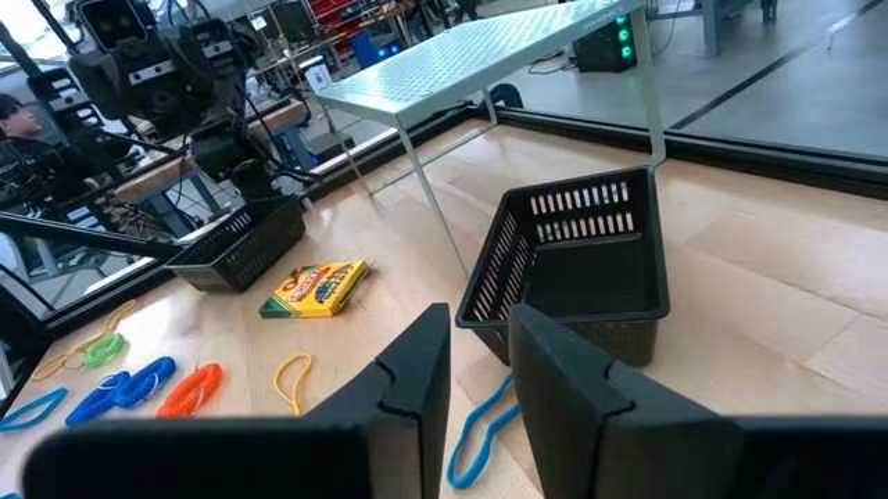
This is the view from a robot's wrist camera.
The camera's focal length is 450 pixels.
sideways offset the yellow-green crayon box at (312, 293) vs gripper
Roughly is fine.
=> left 14 centimetres
I need the approach-axis distance from the fingertips to the yellow-green crayon box. Roughly is fine.
=> 30 centimetres
